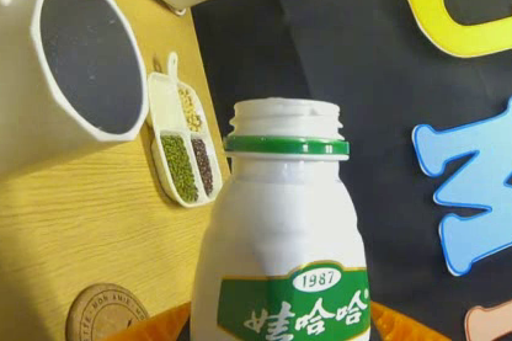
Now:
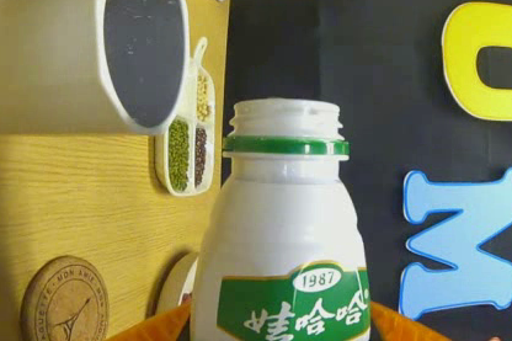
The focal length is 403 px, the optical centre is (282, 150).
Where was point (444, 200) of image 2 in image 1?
[457, 145]
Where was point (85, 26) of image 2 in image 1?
[31, 64]
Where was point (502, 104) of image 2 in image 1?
[483, 38]
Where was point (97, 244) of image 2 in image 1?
[124, 268]
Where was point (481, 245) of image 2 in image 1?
[508, 180]
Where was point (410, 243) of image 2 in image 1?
[437, 196]
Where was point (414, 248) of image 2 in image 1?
[441, 200]
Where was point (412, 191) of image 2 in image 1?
[423, 145]
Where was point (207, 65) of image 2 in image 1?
[185, 78]
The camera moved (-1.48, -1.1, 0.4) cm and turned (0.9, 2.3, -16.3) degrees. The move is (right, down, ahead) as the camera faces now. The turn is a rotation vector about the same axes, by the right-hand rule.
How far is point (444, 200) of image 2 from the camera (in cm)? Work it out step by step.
Same point in image 1: (457, 145)
Lens distortion: too large to triangulate
Depth ≈ 71.5 cm
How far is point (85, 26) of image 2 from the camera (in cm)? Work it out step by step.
Same point in image 1: (31, 64)
Lens distortion: too large to triangulate
Depth ≈ 8.7 cm
